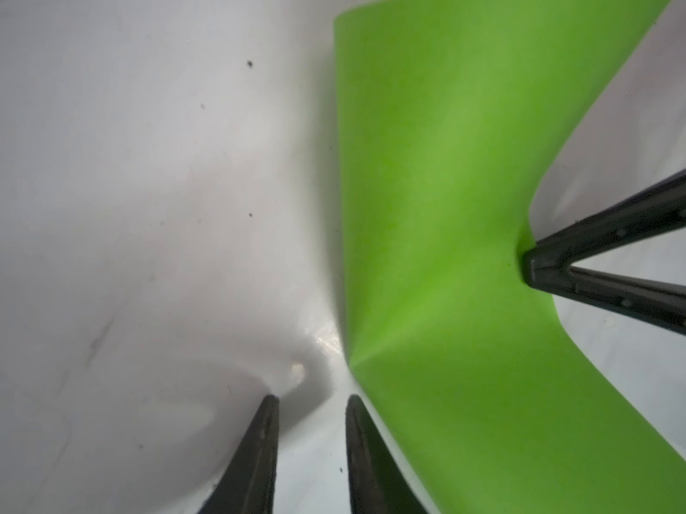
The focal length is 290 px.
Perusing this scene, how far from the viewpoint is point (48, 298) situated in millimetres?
66

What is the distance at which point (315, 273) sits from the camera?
0.097 meters

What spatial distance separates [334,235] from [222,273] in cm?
3.8

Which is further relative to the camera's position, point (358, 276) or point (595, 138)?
point (595, 138)

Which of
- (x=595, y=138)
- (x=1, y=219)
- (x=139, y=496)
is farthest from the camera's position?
(x=595, y=138)

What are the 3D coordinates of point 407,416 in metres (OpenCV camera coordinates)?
(0.024, 0.057, 0.116)

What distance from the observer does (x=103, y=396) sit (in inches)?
2.94

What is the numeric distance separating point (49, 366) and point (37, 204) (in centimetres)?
3.9

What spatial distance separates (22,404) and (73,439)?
0.015 meters

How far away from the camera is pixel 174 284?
0.078m

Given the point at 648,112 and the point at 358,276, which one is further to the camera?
the point at 648,112

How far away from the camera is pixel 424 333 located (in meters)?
0.119

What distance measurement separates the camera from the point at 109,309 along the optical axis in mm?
72

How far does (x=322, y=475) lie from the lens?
0.360ft

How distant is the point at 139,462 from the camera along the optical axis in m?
0.081

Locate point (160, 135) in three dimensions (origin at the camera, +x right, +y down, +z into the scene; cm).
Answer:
(-4.8, -3.0, 7.1)

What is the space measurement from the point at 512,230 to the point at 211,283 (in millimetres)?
123
